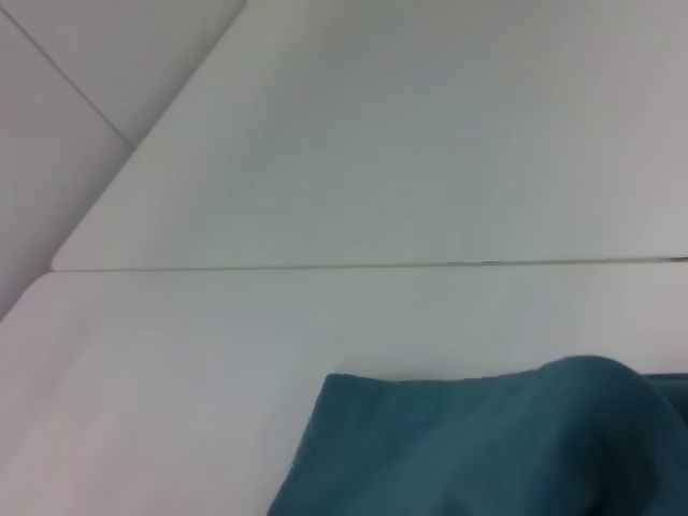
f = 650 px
From the viewpoint of this photo, the point at (x=252, y=212) is 24.6 in away.
Measured in 3D, the distance from the point at (x=264, y=41) to the point at (x=252, y=212) is 15.7 in.
The real-world distance between the point at (x=340, y=169) and the point at (x=24, y=296) is approximately 17.6 in.
